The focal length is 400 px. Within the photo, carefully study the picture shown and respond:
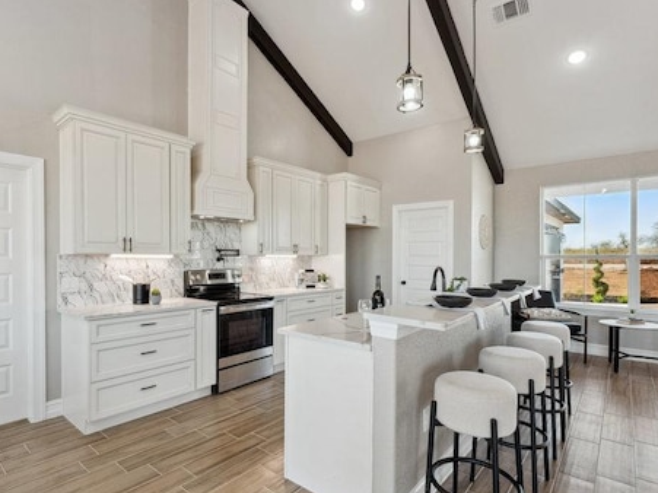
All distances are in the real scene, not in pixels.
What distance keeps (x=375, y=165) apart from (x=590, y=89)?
280 cm

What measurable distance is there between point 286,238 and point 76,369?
2.78 metres

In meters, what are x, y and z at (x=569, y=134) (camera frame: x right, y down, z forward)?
(3.13, -1.45, 5.58)

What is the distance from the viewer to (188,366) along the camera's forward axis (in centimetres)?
360

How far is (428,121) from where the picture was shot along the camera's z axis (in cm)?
588

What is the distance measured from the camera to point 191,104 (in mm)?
4327

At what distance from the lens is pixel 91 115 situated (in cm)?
322

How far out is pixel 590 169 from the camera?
5853 millimetres

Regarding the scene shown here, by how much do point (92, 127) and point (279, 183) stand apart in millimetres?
2265

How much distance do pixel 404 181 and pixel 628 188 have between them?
291 centimetres

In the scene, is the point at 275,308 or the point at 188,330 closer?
the point at 188,330

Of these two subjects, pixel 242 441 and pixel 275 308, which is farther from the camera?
pixel 275 308

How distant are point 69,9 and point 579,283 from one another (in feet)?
22.7

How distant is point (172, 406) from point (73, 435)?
813 millimetres

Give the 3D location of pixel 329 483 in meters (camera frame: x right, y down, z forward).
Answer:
(-0.01, 1.34, 2.24)

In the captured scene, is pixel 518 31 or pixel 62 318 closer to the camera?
pixel 62 318

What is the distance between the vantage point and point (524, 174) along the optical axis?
629 cm

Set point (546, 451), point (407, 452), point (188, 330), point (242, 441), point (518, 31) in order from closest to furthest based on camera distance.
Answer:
1. point (407, 452)
2. point (546, 451)
3. point (242, 441)
4. point (188, 330)
5. point (518, 31)

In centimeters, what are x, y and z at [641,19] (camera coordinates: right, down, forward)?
(299, -218, 420)

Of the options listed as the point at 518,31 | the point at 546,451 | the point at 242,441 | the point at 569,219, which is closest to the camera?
the point at 546,451

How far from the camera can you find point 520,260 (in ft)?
20.6

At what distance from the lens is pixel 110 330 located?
120 inches

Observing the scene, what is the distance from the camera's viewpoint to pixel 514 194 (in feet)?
20.9
